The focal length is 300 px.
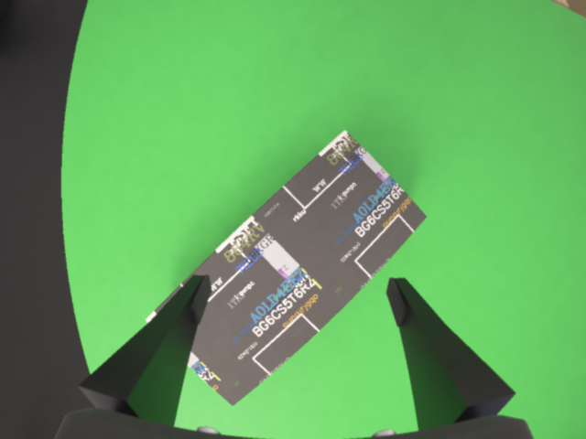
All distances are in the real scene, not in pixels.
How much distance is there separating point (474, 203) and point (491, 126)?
0.086 meters

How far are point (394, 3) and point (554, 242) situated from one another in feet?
1.014

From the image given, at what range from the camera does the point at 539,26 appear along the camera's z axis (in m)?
0.273

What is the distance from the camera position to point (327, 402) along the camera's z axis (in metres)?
0.205

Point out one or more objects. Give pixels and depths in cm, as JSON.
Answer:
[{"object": "box", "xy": [297, 265], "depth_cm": 17.2}]

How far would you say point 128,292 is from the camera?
0.205 m

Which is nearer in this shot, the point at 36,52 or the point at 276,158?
the point at 276,158

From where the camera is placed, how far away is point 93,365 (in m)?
0.195

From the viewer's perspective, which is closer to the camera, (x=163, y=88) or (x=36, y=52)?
(x=163, y=88)

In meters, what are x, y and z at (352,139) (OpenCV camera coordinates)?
(0.037, -0.051, 0.182)

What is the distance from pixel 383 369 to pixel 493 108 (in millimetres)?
270

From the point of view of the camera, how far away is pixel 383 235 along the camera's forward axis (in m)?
0.177

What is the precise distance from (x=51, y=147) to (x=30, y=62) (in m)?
0.653

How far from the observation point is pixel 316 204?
0.579ft

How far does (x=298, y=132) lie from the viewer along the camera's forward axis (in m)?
0.227

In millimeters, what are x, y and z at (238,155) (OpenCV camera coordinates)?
(-41, -49, 222)

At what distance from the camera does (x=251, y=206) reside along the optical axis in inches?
8.59
